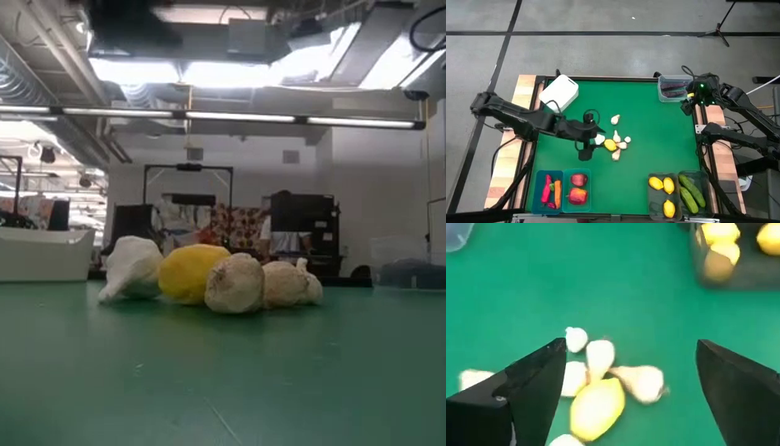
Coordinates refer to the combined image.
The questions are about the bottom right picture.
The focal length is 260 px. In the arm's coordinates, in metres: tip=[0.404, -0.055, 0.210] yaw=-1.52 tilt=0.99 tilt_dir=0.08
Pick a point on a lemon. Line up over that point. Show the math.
Lemon: pixel (598, 406)
Where the gripper would land: (622, 441)
Offset right in the picture ~ -0.025 m
Offset up in the picture ~ 0.030 m
Picture right, in the arm's axes = (cos(yaw), sin(yaw)) = (cos(-1.52), sin(-1.52)) = (0.051, -0.999)
Picture up, in the arm's axes = (-sin(yaw), cos(yaw)) = (0.999, 0.051)
Move = offset right * picture right + offset up * picture up = -0.025 * (0.051, -0.999) + 0.030 * (0.999, 0.051) = (0.029, 0.027) m
Goal = tip + move = (0.404, -0.055) + (0.029, 0.027) = (0.433, -0.028) m
Length of the move = sqrt(0.029**2 + 0.027**2) = 0.040 m
Lined up before the move (within 0.02 m)? 0.040 >= 0.02, so no
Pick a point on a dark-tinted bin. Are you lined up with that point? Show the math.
Dark-tinted bin: pixel (762, 273)
Where the gripper would land: (622, 441)
Offset right in the picture ~ 0.210 m
Offset up in the picture ~ 0.212 m
Picture right, in the arm's axes = (cos(yaw), sin(yaw)) = (cos(-1.52), sin(-1.52)) = (0.051, -0.999)
Picture up, in the arm's axes = (-sin(yaw), cos(yaw)) = (0.999, 0.051)
Move = offset right * picture right + offset up * picture up = 0.210 * (0.051, -0.999) + 0.212 * (0.999, 0.051) = (0.222, -0.199) m
Goal = tip + move = (0.404, -0.055) + (0.222, -0.199) = (0.626, -0.254) m
Length of the move = sqrt(0.222**2 + (-0.199)**2) = 0.298 m
Lined up (within 0.02 m)? 0.298 >= 0.02, so no
